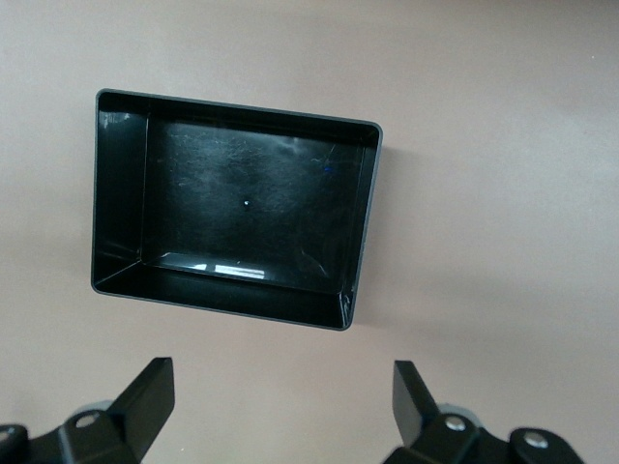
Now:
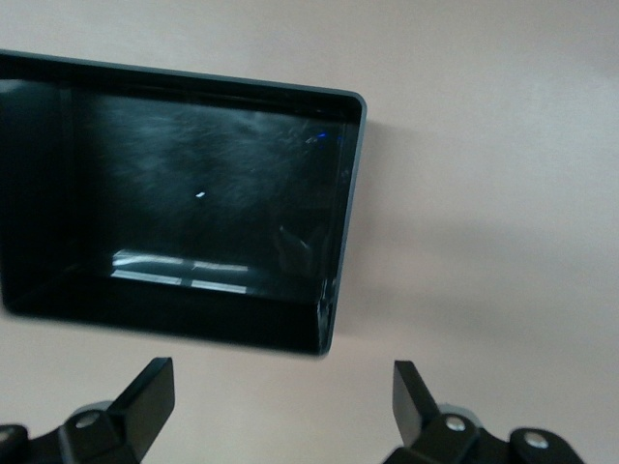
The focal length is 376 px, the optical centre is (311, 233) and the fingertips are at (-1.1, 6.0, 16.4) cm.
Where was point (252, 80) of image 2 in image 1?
[294, 112]
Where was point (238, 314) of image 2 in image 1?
[275, 297]
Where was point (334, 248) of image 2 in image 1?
[354, 249]
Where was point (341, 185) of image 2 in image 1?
[361, 198]
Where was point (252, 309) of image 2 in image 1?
[286, 295]
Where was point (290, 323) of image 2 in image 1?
[317, 305]
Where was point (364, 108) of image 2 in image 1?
[380, 136]
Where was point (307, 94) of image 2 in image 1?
[337, 123]
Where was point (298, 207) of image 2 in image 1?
[325, 214]
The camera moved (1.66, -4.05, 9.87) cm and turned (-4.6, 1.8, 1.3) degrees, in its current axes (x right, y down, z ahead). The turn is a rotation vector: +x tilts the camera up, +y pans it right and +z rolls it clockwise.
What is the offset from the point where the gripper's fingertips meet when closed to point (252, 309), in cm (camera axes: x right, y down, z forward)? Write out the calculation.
Same point in image 1: (286, 295)
Lens distortion: small
Without the rotation = (286, 295) rotated by (4.6, -1.8, -1.3) degrees = (275, 265)
Disparity in y = 265 - 309 = -44 px
Pixels from centre = 265 - 233 = 32 px
Depth = (focal length * move down - pixels from centre * move ahead) / disparity = (376 * (-4.05) - 32 * 9.87) / (-44) = (-1522.8 - 315.84) / (-44) = -1838.64 / (-44) = 41.8 cm
Right of the camera = (x - centre x) * depth / focal length = (252 - 311) * 41.8 / 376 = -6.6 cm
Down from the camera = (y - centre y) * depth / focal length = (309 - 233) * 41.8 / 376 = 8.4 cm
From the fingertips = (right, down, depth) - fingertips = (-6.6, 8.4, 41.8) - (-1.1, 6.0, 16.4) = (-5.5, 2.4, 25.4) cm
Between the fingers? no
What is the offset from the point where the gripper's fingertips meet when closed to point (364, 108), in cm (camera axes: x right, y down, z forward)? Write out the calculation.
Same point in image 1: (380, 136)
Lens distortion: small
Without the rotation = (380, 136) rotated by (4.6, -1.8, -1.3) degrees = (367, 102)
Disparity in y = 102 - 108 = -6 px, too small to triangulate
Depth by eye ~ 30.3 cm
Right of the camera = (x - centre x) * depth / focal length = (364 - 311) * 30.3 / 376 = 4.3 cm
Down from the camera = (y - centre y) * depth / focal length = (108 - 233) * 30.3 / 376 = -10.1 cm
From the fingertips = (right, down, depth) - fingertips = (4.3, -10.1, 30.3) - (-1.1, 6.0, 16.4) = (5.4, -16.1, 13.9) cm
Between the fingers? no
